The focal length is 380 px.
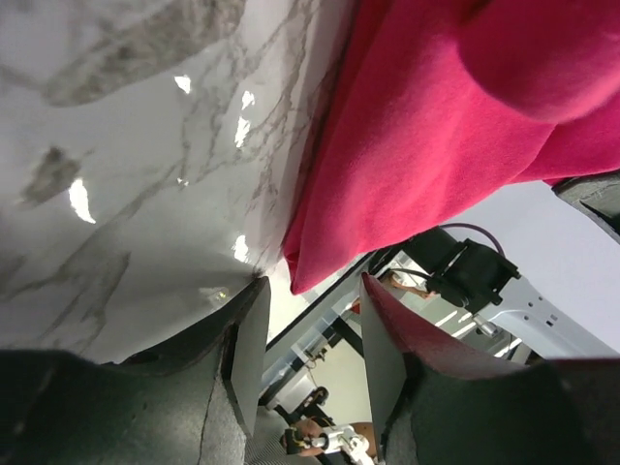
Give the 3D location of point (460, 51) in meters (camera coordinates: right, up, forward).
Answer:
(0.026, 0.032, 0.066)

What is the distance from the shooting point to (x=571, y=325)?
1.518 feet

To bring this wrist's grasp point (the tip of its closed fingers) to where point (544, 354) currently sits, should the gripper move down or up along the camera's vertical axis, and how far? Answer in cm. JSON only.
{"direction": "down", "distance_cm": 13.4}

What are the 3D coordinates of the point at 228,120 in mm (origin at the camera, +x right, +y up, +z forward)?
(-14, 19, 62)

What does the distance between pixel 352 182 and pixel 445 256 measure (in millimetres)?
457

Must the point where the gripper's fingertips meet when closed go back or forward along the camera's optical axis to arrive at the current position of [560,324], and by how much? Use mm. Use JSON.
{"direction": "forward", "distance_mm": 314}

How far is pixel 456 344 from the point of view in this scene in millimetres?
82

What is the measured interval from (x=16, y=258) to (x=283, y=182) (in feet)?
0.20

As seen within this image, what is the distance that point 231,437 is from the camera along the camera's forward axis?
8.2 cm

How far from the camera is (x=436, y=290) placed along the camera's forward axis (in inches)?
20.87

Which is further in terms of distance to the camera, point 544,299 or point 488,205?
point 488,205

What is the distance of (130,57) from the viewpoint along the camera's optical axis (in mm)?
41

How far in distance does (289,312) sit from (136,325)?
0.19 meters

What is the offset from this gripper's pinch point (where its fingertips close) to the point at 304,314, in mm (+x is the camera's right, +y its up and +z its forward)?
(-10, -65, 245)

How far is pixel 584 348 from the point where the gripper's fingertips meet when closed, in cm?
45.6

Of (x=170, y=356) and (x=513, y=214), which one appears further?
(x=513, y=214)

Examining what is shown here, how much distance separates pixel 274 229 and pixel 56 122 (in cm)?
8.2

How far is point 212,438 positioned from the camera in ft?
0.23

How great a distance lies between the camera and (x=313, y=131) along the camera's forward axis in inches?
3.52

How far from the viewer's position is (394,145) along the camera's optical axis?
3.46 inches

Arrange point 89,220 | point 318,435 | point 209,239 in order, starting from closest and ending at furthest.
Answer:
point 89,220, point 209,239, point 318,435

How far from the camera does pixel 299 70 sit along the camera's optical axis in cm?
6.7

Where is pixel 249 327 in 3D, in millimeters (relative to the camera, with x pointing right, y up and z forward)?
(-18, -25, 102)

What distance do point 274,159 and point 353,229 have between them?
48 mm

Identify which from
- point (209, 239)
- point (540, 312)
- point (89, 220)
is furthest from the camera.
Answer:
point (540, 312)

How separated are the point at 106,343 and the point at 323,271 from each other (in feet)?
0.24

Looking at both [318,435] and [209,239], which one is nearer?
[209,239]
